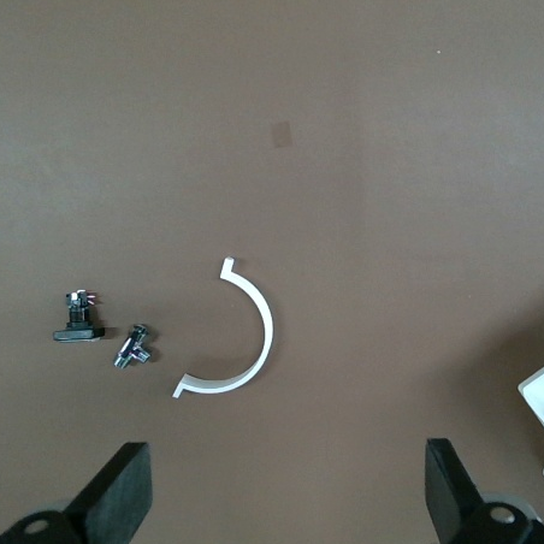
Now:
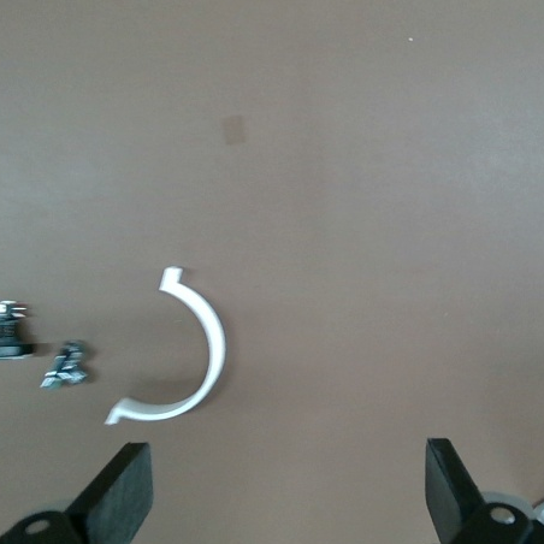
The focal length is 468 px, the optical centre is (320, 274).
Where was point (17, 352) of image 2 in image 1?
[90, 335]
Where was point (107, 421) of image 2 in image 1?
[171, 395]
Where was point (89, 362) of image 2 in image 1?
[154, 343]
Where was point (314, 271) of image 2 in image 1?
[354, 259]
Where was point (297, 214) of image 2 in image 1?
[339, 209]
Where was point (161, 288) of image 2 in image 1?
[219, 276]
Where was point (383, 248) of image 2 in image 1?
[414, 238]
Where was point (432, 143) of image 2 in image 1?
[458, 145]
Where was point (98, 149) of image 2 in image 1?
[160, 154]
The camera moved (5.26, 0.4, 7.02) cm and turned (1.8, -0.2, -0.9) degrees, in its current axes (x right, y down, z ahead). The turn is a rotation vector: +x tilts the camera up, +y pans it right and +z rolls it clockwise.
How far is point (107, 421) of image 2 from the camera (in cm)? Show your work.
In image 1: (171, 395)
Lens distortion: small
Without the rotation = (171, 395) rotated by (-1.8, 0.2, 0.9) degrees = (170, 408)
Disparity in x = 170 - 107 = 63 px
Pixels from centre = 170 - 320 = -150 px
Depth = (focal length * move right - pixels from centre * move ahead) / disparity = (468 * 5.26 - (-150) * 7.02) / 63 = (2461.68 - (-1053)) / 63 = 3514.68 / 63 = 55.8 cm
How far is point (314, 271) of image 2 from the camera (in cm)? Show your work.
In image 1: (354, 259)
Lens distortion: small
Without the rotation = (354, 259) rotated by (-1.8, 0.2, 0.9) degrees = (356, 274)
Disparity in x = 356 - 314 = 42 px
Pixels from centre = 356 - 320 = 36 px
Depth = (focal length * move right - pixels from centre * move ahead) / disparity = (468 * 5.26 - 36 * 7.02) / 42 = (2461.68 - 252.72) / 42 = 2208.96 / 42 = 52.6 cm
